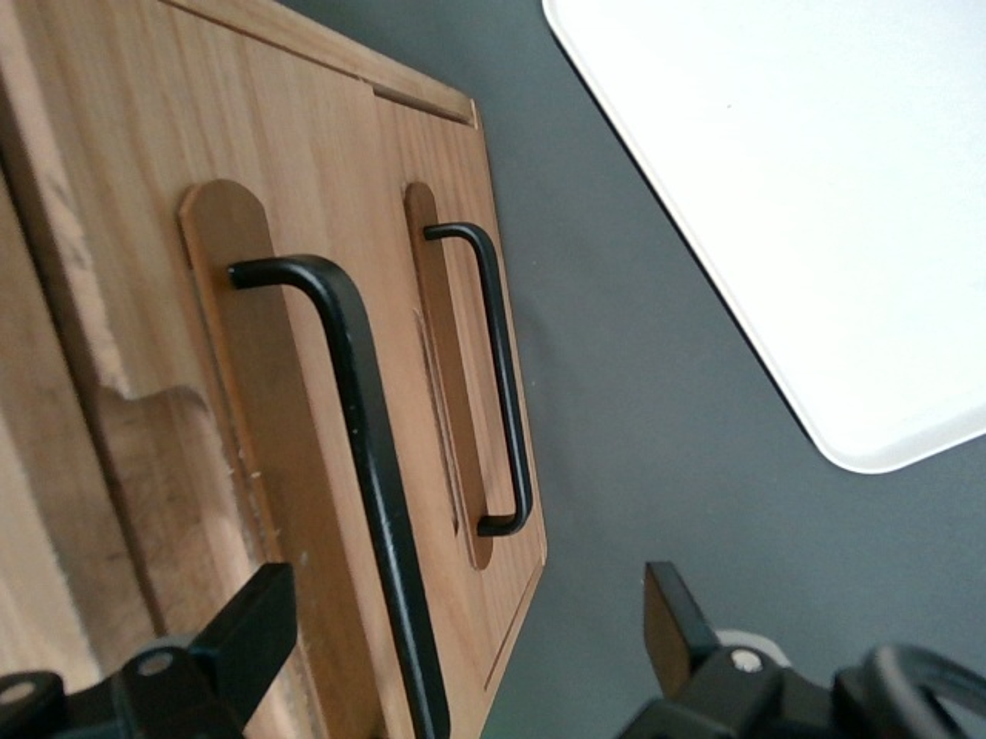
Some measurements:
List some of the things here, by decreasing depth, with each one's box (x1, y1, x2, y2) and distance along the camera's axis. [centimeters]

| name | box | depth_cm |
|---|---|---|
| white tray | [544, 0, 986, 473] | 34.5 |
| wooden cabinet | [0, 0, 545, 739] | 13.4 |

